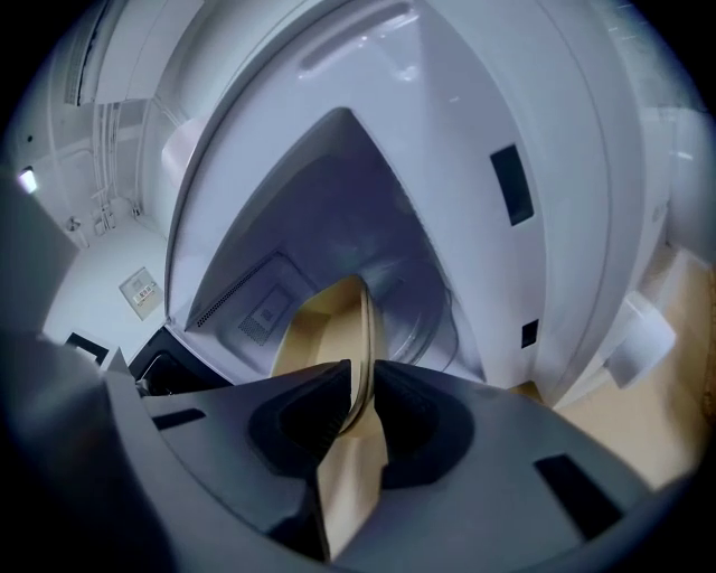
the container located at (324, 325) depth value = 8.4 in
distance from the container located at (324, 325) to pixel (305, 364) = 2.1 in
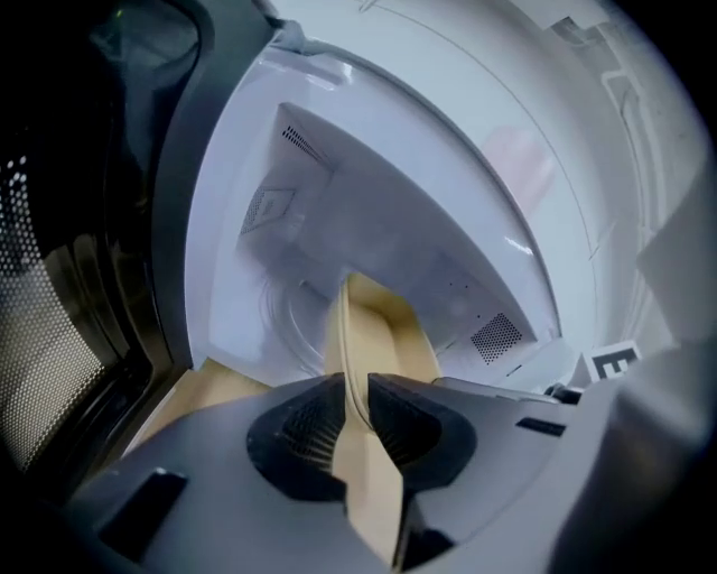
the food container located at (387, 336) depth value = 7.9 in
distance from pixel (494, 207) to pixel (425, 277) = 12.6 in
